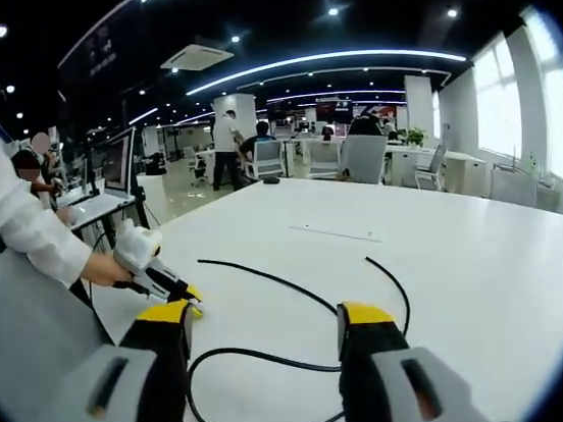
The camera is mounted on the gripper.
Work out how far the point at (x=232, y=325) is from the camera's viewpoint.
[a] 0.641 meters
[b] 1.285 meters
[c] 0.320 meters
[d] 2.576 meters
[c]
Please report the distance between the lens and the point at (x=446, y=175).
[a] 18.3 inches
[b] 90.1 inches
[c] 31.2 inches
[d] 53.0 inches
[b]
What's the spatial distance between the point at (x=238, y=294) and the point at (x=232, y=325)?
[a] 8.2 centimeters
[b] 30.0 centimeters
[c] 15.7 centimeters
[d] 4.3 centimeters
[a]
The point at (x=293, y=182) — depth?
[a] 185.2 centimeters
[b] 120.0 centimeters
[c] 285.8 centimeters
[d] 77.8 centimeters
[b]
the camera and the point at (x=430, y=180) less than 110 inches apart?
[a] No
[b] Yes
[b]
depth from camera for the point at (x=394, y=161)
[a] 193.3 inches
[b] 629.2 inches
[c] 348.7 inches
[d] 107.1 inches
[d]
